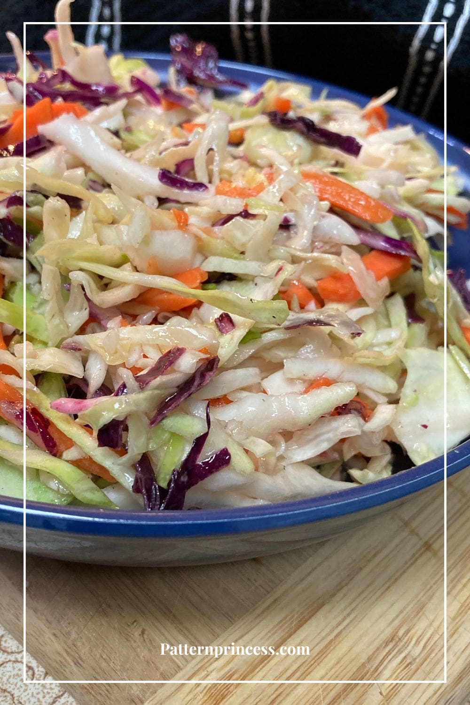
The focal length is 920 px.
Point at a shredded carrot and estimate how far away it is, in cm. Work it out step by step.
Position in the image: (371, 263)
Edges: (320, 294), (409, 257)
Span in pixels = sqrt((409 - 320)**2 + (294 - 257)**2) = 96 px
Actual span ~ 3.8 cm
Distance = focal length * actual span / span in pixels = 920 * 3.8 / 96 = 36.4 cm
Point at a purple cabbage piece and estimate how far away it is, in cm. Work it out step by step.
Position in the image: (194, 470)
Edges: (166, 508), (208, 404)
Span in pixels = sqrt((208 - 166)**2 + (508 - 404)**2) = 112 px
Actual span ~ 3.7 cm
Distance = focal length * actual span / span in pixels = 920 * 3.7 / 112 = 30.4 cm
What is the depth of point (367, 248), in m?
0.377
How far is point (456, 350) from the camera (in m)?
0.365
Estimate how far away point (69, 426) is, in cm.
30.6
